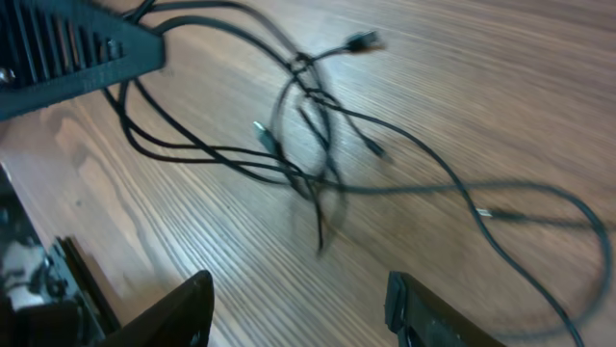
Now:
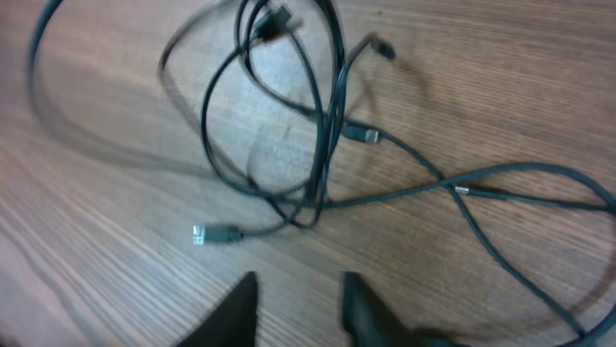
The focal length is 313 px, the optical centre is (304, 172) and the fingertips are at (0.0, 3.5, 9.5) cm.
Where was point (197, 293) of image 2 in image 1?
[252, 245]
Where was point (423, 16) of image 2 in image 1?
[492, 60]
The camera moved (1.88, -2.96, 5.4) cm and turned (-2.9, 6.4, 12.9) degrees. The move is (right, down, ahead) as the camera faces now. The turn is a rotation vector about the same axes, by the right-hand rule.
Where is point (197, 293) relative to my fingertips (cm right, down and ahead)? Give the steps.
Match in image 1: (252, 245)
Lens distortion: small
With the camera's turn undone = (252, 245) rotated by (2.9, -6.4, -12.9) degrees = (233, 244)
Parallax in y = 244 - 293 = -49 px
Pixels from centre = 244 - 172 = 72 px
Depth = (focal length * move down - pixels from centre * move ahead) / parallax = (313 * (-2.96) - 72 * 5.4) / (-49) = (-926.48 - 388.8) / (-49) = -1315.28 / (-49) = 26.8 cm
Right of the camera = (x - centre x) * depth / focal length = (197 - 304) * 26.8 / 313 = -9.2 cm
Down from the camera = (y - centre y) * depth / focal length = (293 - 172) * 26.8 / 313 = 10.4 cm
Offset = (right, down, depth) - fingertips = (-9.2, 10.4, 26.8) - (0.0, 3.5, 9.5) = (-9.2, 6.9, 17.3) cm
Would the fingertips close on that exact spot? no
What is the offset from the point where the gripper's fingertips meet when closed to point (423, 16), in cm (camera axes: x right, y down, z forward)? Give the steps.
Match in image 1: (492, 60)
Lens distortion: small
With the camera's turn undone = (492, 60) rotated by (2.9, -6.4, -12.9) degrees = (421, 14)
Parallax in x = 421 - 423 = -2 px, too small to triangulate
Estimated depth ≈ 20.6 cm
Right of the camera = (x - centre x) * depth / focal length = (423 - 304) * 20.6 / 313 = 7.8 cm
Down from the camera = (y - centre y) * depth / focal length = (16 - 172) * 20.6 / 313 = -10.3 cm
Offset = (right, down, depth) - fingertips = (7.8, -10.3, 20.6) - (0.0, 3.5, 9.5) = (7.8, -13.8, 11.1) cm
Would the fingertips close on that exact spot? no
